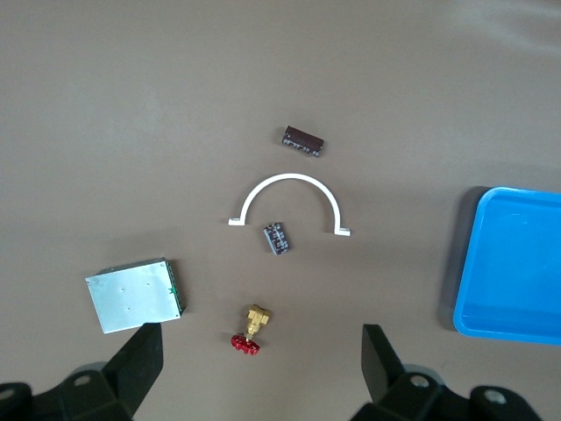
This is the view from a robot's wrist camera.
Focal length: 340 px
(1) distance from camera to the dark brown electrolytic capacitor near [302, 141]? In cm, please. Round it.
Solution: 53cm
(2) For this image, determine the depth of point [225, 108]. In cm, please. Round it.
Solution: 54cm
(3) What's the z-distance of point [476, 15] from the camera? In cm, please. Round it.
Solution: 54cm
(4) Let me know the depth of point [413, 87]. In cm, please. Round it.
Solution: 55cm
(5) I need the actual distance from point [21, 351] to the dark brown electrolytic capacitor near [302, 141], not the on-screen one. In cm, please. Round it.
Solution: 60cm
(6) Checking: how far is point [39, 23] from my camera right now? In cm, please. Round it.
Solution: 51cm
(7) what depth is point [537, 251] at
In cm, please. Round it.
Solution: 60cm
